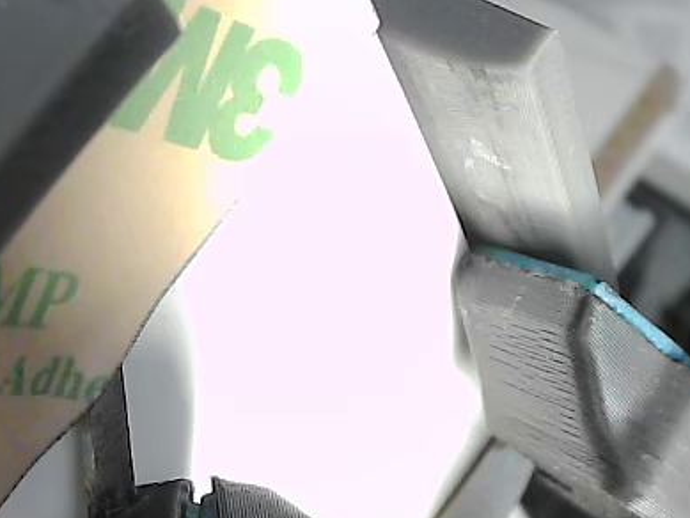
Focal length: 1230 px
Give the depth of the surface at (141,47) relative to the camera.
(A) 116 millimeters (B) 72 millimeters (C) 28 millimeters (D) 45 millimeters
(B) 72 millimeters
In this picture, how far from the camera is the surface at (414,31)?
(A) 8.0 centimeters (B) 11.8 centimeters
(B) 11.8 centimeters
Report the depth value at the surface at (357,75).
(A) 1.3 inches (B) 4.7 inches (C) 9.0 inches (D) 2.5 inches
(B) 4.7 inches
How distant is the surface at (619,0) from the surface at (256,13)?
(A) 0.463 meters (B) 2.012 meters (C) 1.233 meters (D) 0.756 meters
(B) 2.012 meters
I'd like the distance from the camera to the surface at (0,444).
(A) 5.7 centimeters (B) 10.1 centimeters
(B) 10.1 centimeters
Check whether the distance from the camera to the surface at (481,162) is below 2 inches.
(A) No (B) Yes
(A) No
